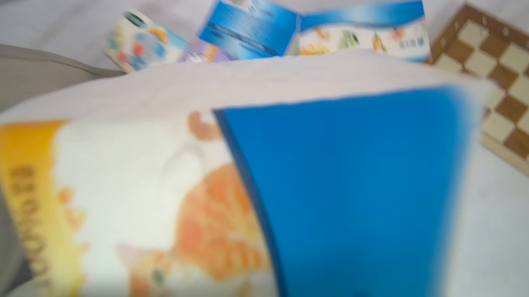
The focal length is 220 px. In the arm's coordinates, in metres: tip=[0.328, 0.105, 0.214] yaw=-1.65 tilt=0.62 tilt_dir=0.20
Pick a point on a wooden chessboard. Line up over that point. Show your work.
Wooden chessboard: pixel (516, 90)
Spot straight below the gripper: (294, 175)
Gap right in the image ~ 0.254 m
Gap up in the image ~ 0.098 m
Image right, in the arm's axes = (cos(yaw), sin(yaw)) = (cos(-1.65), sin(-1.65)) = (-0.079, -0.997)
Image up, in the arm's axes = (-sin(yaw), cos(yaw)) = (0.997, -0.079)
Move = gap right * image right + gap up * image up = 0.254 * (-0.079, -0.997) + 0.098 * (0.997, -0.079) = (0.078, -0.261) m
Target = tip + move = (0.328, 0.105) + (0.078, -0.261) = (0.406, -0.156) m
Length of the move = sqrt(0.078**2 + (-0.261)**2) = 0.272 m
Lined up already (within 0.02 m)? 0.272 >= 0.02, so no
